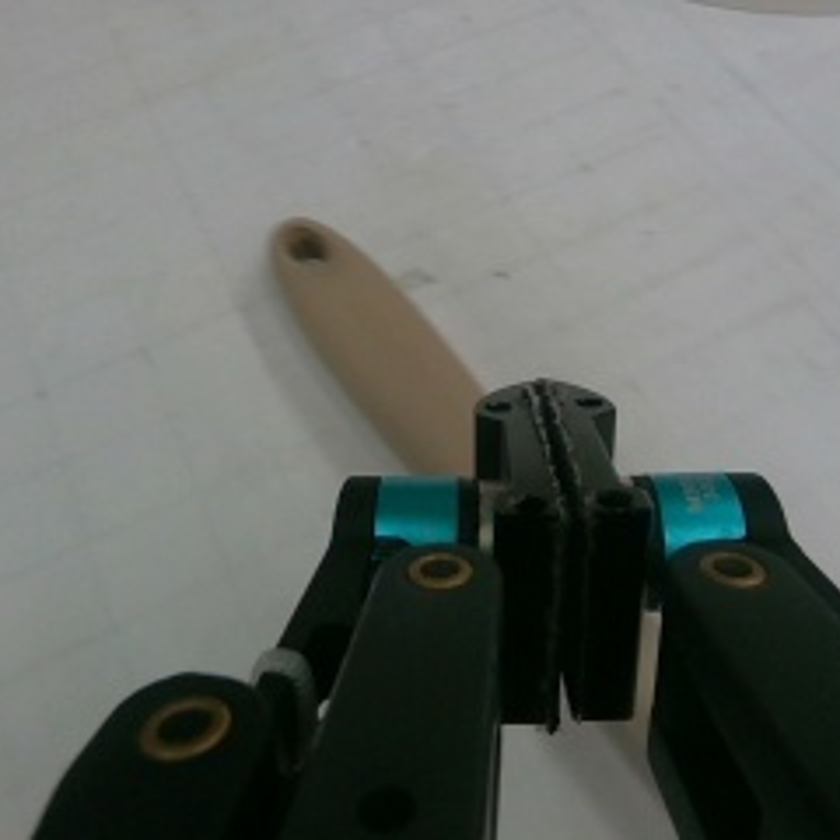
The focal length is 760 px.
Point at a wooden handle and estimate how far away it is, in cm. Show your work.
Pixel: (411, 383)
Edges: (339, 377), (418, 313)
Apparent size = √((418 − 339)² + (377 − 313)²) = 102 px
True size ≈ 2.4 cm
Distance from the camera = focal length × true size / apparent size = 760 × 2.4 / 102 = 17.9 cm
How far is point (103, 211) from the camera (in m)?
0.194
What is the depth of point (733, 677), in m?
0.056
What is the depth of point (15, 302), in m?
0.182
